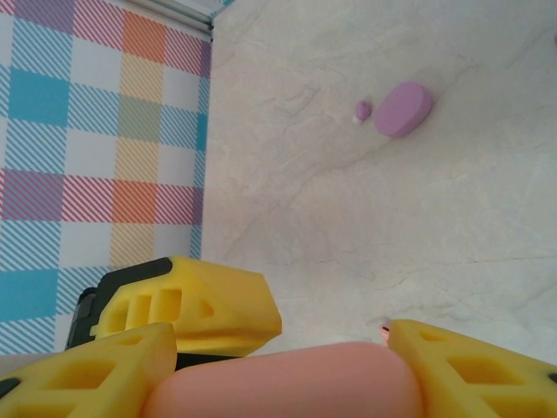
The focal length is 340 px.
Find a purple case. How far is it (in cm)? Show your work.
Position in the image: (404, 109)
Edge pixels: (387, 95), (418, 125)
Size in the image = √((418 − 387)² + (125 − 95)²) = 43 px
Actual size ≈ 4.5 cm
Distance = focal length × actual size / size in the image = 340 × 4.5 / 43 = 35.6 cm
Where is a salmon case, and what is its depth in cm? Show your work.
Position in the image: (286, 384)
Edge pixels: (167, 380), (414, 380)
Size in the image = 414 − 167 = 247 px
Actual size ≈ 5.1 cm
Distance = focal length × actual size / size in the image = 340 × 5.1 / 247 = 7.0 cm
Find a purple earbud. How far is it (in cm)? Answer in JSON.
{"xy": [362, 111], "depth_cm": 39.8}
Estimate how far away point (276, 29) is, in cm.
55.6
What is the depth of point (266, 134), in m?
0.56
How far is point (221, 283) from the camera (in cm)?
10.4
